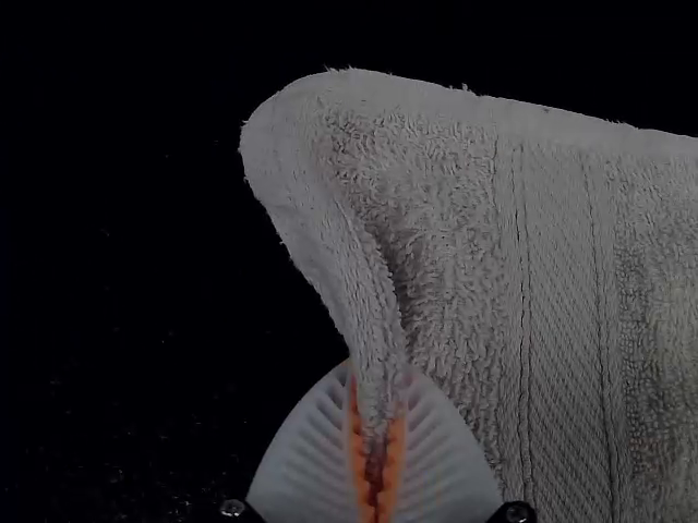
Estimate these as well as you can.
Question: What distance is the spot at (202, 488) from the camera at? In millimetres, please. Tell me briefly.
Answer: The distance between the lens and the spot at (202, 488) is 104 mm.

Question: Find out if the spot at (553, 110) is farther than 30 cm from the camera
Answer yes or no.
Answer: No.

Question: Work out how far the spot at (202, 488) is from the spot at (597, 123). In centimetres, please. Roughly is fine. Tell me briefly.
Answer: The spot at (597, 123) lies at a distance from the spot at (202, 488) of about 13 cm.

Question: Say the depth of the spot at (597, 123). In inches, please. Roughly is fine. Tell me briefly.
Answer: Along the camera's viewing axis, the spot at (597, 123) is 6 in out.

